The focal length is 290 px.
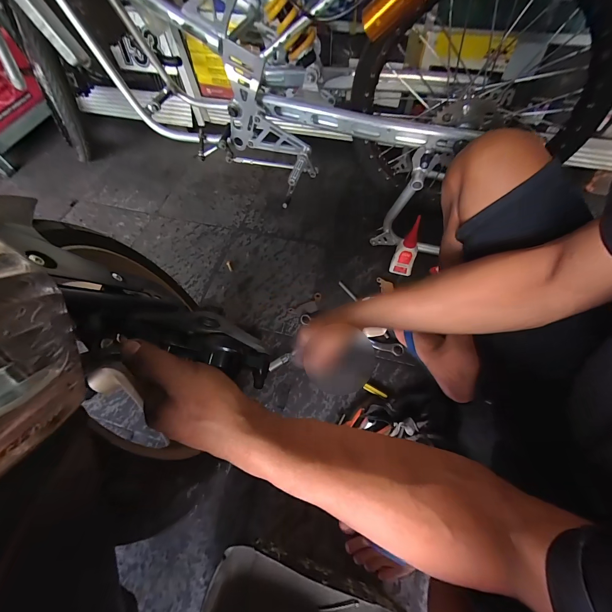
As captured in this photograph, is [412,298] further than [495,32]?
No

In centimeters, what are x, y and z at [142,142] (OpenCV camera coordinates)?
(-61.5, -61.8, 107.7)

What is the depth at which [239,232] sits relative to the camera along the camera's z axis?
86.7cm

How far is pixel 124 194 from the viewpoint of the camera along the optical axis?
102.3cm

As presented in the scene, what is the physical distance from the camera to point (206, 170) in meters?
1.06

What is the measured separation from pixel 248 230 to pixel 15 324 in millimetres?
794

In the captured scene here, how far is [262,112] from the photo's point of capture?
0.68 m

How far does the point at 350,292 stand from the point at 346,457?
0.53 meters

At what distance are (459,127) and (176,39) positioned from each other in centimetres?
101.3

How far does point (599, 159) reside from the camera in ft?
2.64

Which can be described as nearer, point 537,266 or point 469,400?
point 537,266

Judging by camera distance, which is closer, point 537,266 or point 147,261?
point 537,266

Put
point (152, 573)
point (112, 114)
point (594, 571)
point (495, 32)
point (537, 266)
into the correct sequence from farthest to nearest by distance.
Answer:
point (112, 114) → point (495, 32) → point (152, 573) → point (537, 266) → point (594, 571)

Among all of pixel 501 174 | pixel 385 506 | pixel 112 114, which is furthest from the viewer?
pixel 112 114

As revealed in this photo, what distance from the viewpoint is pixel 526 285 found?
1.045ft

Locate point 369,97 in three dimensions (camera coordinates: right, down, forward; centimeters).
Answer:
(14.2, -46.9, 64.2)

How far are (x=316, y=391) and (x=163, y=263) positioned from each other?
57.8 centimetres

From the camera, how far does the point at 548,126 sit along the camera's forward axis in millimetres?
779

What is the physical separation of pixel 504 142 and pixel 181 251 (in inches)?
31.46

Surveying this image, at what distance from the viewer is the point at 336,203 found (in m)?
0.89

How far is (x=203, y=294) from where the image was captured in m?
0.78

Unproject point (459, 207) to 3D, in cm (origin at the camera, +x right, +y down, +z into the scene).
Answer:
(21.3, -13.8, 39.8)

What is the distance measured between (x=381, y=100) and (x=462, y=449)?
842 mm
